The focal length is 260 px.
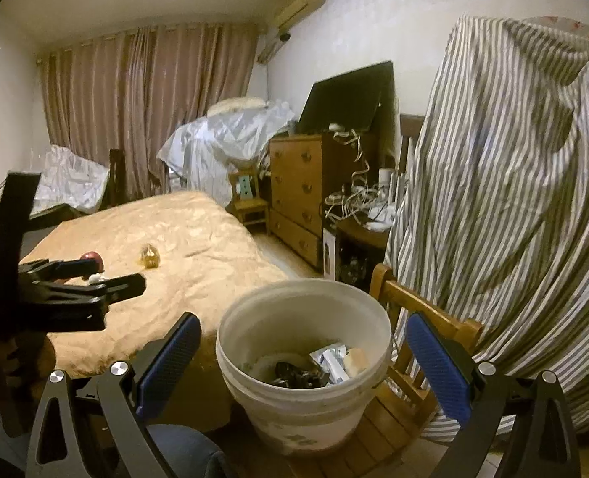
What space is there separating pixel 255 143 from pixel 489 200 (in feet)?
6.481

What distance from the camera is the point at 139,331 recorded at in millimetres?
367

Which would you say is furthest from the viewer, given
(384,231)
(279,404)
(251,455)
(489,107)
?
(384,231)

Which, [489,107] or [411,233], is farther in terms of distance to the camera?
[411,233]

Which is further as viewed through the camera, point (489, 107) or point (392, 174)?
point (392, 174)

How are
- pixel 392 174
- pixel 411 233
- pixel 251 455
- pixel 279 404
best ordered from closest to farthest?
pixel 279 404 → pixel 251 455 → pixel 411 233 → pixel 392 174

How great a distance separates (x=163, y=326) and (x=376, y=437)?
432mm

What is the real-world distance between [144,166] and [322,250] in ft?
6.888

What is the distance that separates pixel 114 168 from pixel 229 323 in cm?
243.7

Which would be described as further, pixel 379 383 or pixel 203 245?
pixel 203 245

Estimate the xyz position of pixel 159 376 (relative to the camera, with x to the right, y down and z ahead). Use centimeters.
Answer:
(-5.3, 5.3, 7.9)

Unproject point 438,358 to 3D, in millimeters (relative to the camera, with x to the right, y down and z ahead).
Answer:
(60, 51, 88)

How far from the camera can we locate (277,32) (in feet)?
7.031

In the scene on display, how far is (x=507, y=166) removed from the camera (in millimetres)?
456

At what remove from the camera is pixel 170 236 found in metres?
0.797

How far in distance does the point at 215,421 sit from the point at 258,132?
2183 mm

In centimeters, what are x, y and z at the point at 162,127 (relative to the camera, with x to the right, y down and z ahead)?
(-141.8, -119.2, 230.9)

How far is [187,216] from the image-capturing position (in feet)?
3.301

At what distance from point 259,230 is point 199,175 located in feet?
2.343

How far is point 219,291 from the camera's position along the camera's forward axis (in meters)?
0.470

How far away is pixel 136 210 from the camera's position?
1.237m

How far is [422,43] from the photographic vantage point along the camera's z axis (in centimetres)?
94.2

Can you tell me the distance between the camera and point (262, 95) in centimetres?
270.1
